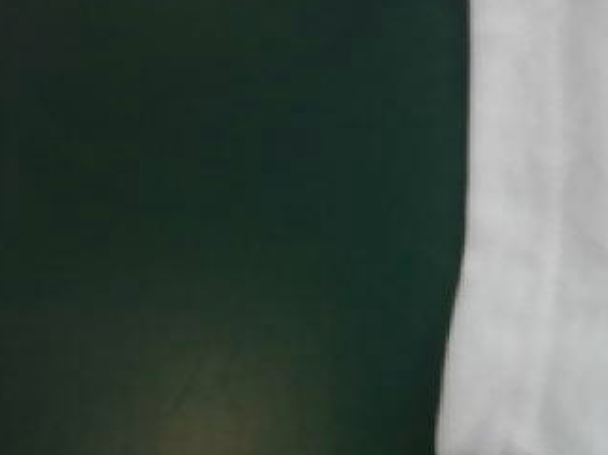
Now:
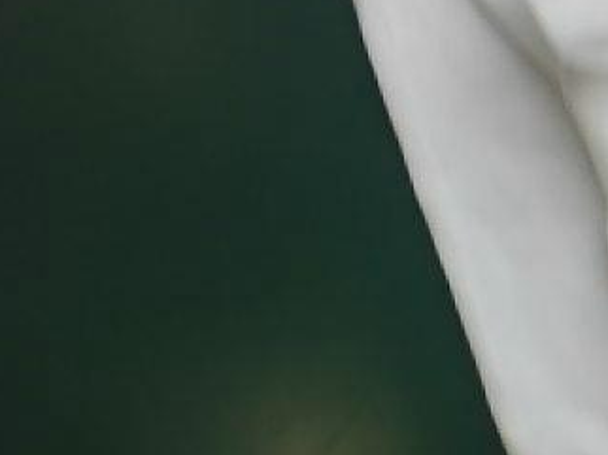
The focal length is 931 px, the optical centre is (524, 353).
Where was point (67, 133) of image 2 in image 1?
[189, 60]
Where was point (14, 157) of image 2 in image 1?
[113, 71]
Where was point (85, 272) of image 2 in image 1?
[168, 235]
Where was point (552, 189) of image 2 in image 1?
out of view
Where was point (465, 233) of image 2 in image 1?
out of view
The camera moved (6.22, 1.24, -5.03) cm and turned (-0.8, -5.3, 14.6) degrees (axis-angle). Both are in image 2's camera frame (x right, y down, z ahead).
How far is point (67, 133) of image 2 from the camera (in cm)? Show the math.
In image 1: (189, 60)
Lens distortion: small
With the camera's turn undone = (189, 60) rotated by (0.8, 5.3, -14.6) degrees = (219, 136)
Shift in x = 219 − 67 = 152 px
Pixels from centre = 219 − 524 = -305 px
Depth = (focal length × move right − pixels from centre × move ahead) ÷ shift = (931 × 6.22 − (-305) × (-5.03)) ÷ 152 = (5790.82 − 1534.15) ÷ 152 = 4256.67 ÷ 152 = 28.0 cm
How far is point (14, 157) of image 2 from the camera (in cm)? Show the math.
In image 1: (113, 71)
Lens distortion: too large to triangulate
Estimated depth ≈ 28.7 cm
